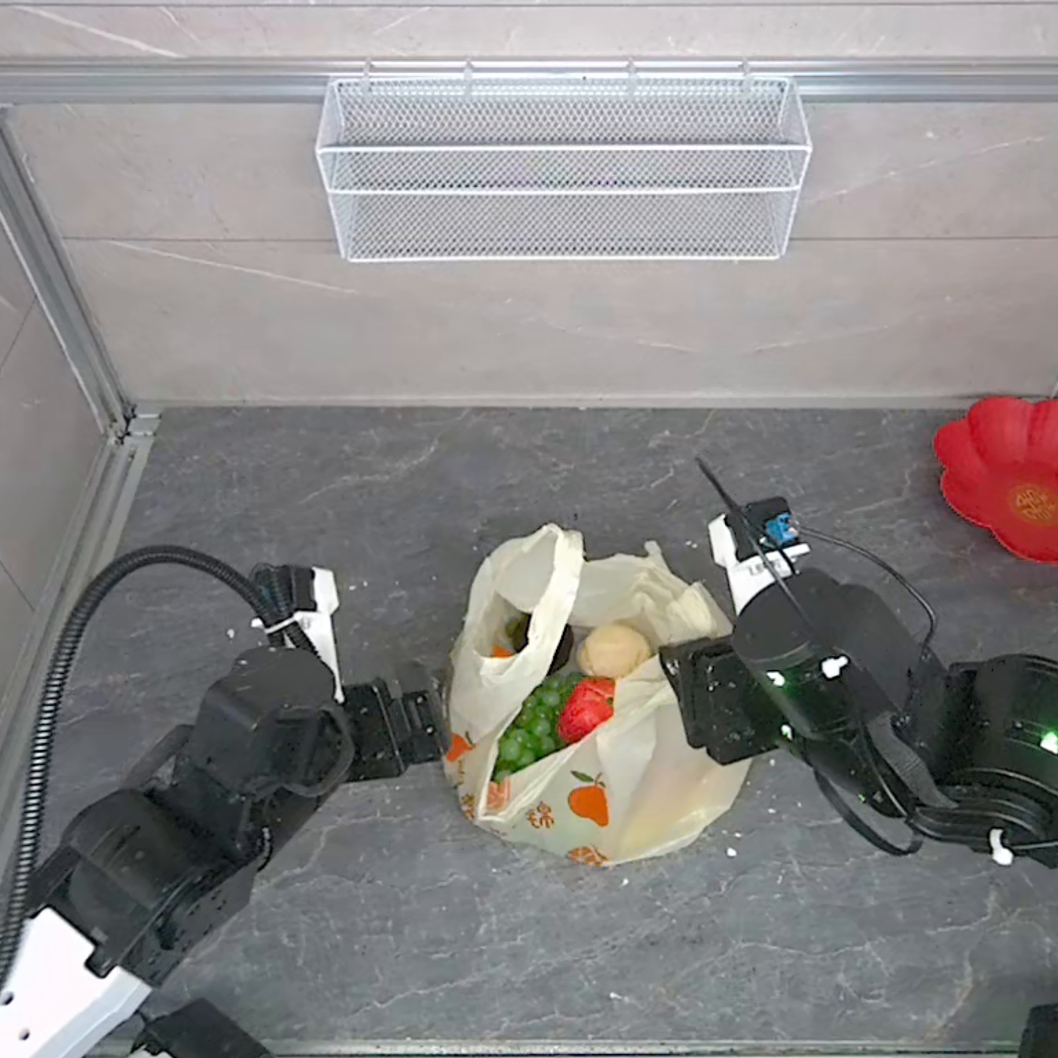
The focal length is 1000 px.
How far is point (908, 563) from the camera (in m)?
1.087
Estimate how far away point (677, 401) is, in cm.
124.5
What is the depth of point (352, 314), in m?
1.161
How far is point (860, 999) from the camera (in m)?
0.811
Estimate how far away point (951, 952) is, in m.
0.837
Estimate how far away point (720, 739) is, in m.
0.574
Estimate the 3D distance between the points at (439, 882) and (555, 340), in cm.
61.7
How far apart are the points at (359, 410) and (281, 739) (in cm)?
74.8
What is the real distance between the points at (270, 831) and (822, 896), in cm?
52.7
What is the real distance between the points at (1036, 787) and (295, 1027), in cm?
63.2
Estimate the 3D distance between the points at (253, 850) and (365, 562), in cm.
57.9
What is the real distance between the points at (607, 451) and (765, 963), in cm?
57.8
